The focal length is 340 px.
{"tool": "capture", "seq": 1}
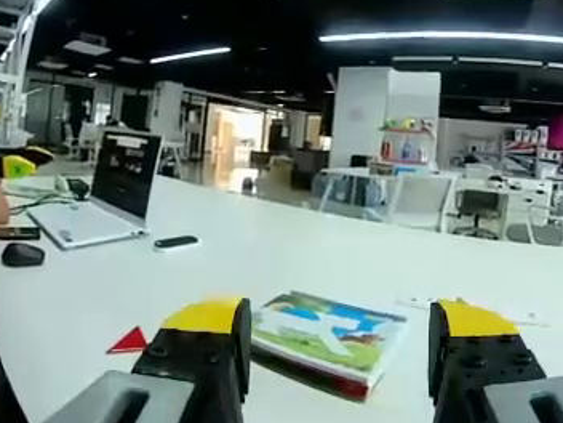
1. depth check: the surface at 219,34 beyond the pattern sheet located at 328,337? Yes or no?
yes
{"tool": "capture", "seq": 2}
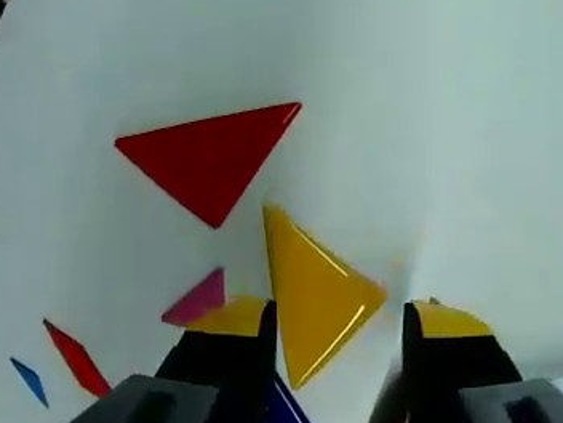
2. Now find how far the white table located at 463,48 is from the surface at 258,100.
about 0.3 feet
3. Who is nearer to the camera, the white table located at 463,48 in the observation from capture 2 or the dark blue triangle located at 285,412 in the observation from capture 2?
the white table
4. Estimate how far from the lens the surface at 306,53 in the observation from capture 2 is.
about 0.4 feet
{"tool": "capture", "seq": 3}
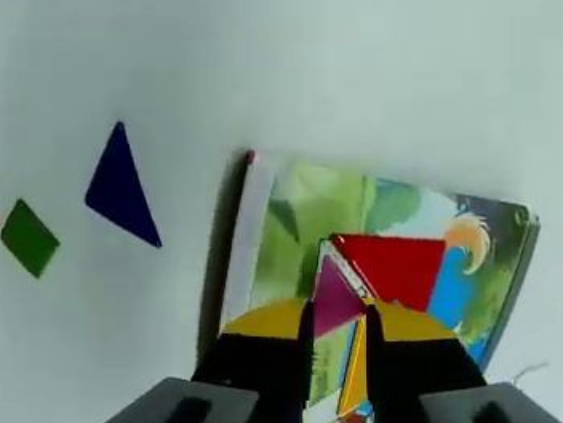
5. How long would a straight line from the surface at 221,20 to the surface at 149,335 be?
about 0.5 feet
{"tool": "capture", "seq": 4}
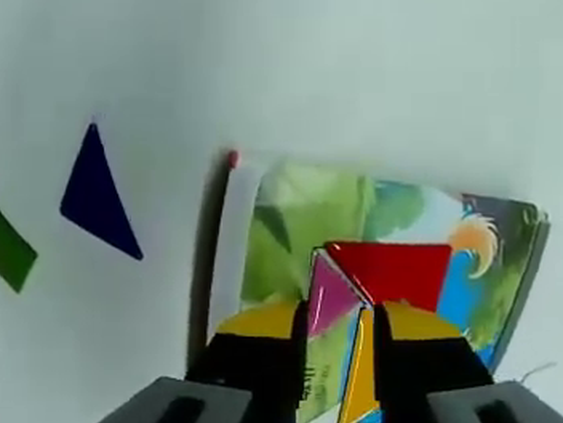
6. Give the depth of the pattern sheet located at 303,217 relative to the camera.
about 0.4 feet
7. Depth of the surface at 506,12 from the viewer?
about 0.4 feet
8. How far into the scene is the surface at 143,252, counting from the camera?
about 0.5 feet
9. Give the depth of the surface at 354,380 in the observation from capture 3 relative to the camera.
about 0.5 feet
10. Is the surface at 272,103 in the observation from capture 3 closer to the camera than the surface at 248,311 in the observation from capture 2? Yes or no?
no
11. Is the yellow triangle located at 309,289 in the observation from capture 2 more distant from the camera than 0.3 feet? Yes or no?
yes
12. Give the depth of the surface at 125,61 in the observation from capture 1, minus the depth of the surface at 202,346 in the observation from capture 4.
14.7 feet
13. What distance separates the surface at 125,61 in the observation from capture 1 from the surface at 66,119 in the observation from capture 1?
about 4.8 feet
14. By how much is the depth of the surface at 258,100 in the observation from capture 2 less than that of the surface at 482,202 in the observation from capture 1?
10.0 feet
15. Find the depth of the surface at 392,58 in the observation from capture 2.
about 0.4 feet
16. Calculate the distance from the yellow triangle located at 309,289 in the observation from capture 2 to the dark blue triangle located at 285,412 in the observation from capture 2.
about 0.2 feet
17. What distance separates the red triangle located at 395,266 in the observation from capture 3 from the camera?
about 0.5 feet
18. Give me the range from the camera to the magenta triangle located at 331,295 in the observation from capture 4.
about 0.4 feet
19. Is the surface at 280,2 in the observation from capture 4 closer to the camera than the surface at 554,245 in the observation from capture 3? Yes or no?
yes
